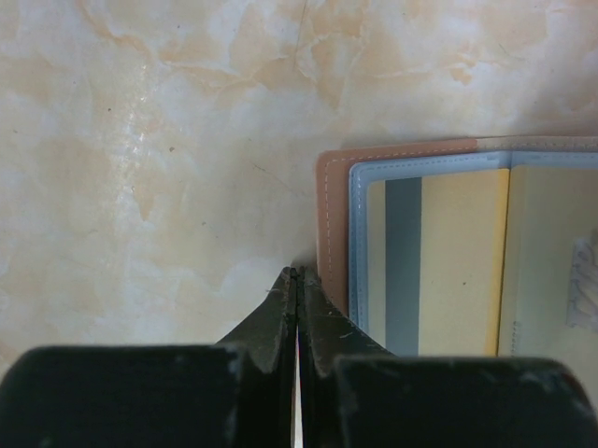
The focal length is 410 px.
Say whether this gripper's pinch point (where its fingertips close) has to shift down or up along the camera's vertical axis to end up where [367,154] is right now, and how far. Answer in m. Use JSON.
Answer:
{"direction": "up", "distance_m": 0.043}

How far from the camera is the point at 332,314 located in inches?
3.83

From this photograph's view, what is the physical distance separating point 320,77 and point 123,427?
12.5 centimetres

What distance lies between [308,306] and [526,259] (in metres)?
0.087

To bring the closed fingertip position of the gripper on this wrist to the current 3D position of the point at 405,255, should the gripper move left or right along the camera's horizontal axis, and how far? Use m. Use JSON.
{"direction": "right", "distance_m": 0.037}

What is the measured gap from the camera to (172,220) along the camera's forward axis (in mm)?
147

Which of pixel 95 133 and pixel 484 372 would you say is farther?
pixel 95 133

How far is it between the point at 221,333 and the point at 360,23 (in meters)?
0.122

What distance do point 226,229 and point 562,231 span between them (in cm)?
11.4

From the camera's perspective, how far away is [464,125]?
13.8 centimetres

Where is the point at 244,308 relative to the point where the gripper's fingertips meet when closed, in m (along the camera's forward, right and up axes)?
(0.006, -0.020, -0.013)

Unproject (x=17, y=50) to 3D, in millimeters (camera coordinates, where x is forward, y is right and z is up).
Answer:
(133, -94, 58)

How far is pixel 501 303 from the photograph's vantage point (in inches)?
5.95

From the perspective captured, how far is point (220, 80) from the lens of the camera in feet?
0.443

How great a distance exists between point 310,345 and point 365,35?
0.102m

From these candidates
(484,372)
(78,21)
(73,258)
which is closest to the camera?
(484,372)

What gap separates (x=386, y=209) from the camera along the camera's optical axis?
133mm

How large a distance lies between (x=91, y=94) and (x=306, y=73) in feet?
0.242

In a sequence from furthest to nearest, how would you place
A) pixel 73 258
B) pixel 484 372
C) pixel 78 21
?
pixel 73 258
pixel 78 21
pixel 484 372

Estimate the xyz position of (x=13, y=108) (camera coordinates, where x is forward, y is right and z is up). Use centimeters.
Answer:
(13.8, -9.9, 4.0)

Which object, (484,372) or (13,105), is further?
(13,105)

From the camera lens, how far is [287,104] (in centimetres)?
13.7

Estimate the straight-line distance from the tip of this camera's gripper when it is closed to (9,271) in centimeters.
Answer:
11.0

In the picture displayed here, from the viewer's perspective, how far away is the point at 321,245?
0.142 metres

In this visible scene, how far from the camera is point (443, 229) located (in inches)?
5.49

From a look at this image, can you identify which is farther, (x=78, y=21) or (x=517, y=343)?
(x=517, y=343)

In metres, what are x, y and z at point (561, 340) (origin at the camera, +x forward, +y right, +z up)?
(0.141, 0.092, -0.041)
